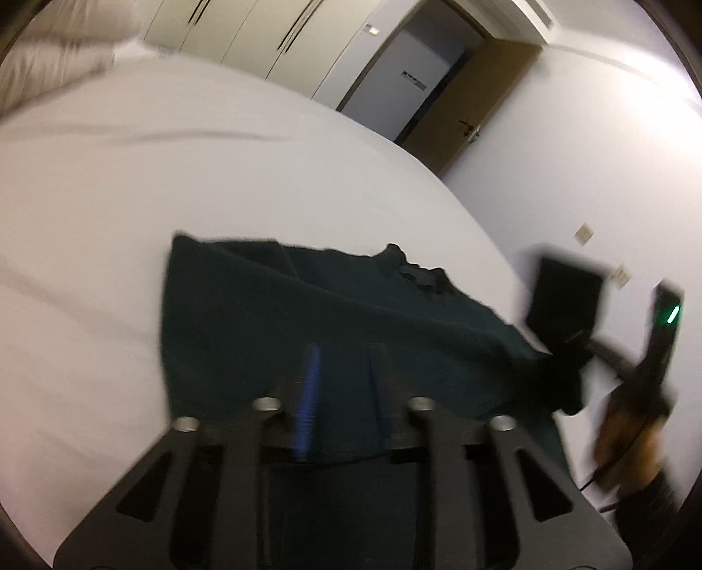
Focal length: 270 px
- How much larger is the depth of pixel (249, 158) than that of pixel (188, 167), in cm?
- approximately 8.3 cm
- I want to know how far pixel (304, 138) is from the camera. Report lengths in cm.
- approximately 49.3 cm
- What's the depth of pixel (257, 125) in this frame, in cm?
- approximately 41.2 cm
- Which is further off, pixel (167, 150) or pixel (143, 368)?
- pixel (167, 150)
